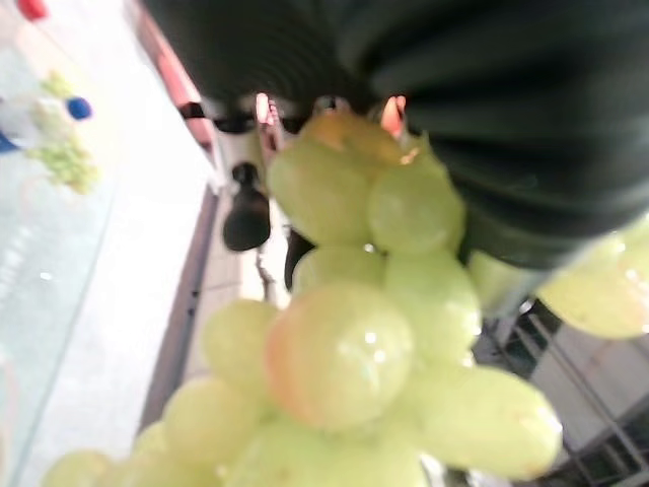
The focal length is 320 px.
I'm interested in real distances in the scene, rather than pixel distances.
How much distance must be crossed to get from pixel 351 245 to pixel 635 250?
9.1 cm

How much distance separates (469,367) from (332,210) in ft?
0.17

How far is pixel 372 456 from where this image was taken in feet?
0.22

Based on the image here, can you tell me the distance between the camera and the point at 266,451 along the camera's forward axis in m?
0.07

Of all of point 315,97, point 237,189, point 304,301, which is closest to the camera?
point 304,301

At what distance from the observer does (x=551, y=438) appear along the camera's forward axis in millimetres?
69

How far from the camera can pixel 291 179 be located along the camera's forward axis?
3.44 inches

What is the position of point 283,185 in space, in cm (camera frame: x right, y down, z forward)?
(-1.4, -2.2, 8.9)

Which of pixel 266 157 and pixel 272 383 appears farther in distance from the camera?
pixel 266 157

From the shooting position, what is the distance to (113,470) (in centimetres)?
7.8

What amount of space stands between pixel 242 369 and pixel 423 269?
0.05 m

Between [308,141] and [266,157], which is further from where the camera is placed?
[266,157]

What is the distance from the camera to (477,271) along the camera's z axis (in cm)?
7.3

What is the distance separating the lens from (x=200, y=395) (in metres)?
0.08

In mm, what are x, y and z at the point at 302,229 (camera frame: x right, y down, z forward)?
(-8, -9, 91)

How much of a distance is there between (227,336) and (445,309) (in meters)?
0.05

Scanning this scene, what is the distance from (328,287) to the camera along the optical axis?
0.07 metres

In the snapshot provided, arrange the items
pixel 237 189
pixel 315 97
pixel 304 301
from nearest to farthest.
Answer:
pixel 304 301 < pixel 315 97 < pixel 237 189

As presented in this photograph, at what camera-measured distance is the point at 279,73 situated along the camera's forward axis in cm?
7.6

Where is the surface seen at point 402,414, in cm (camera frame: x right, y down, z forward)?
(1.6, 3.4, 7.0)

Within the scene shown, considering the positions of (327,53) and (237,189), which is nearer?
(327,53)

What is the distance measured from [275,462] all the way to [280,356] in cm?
2.2
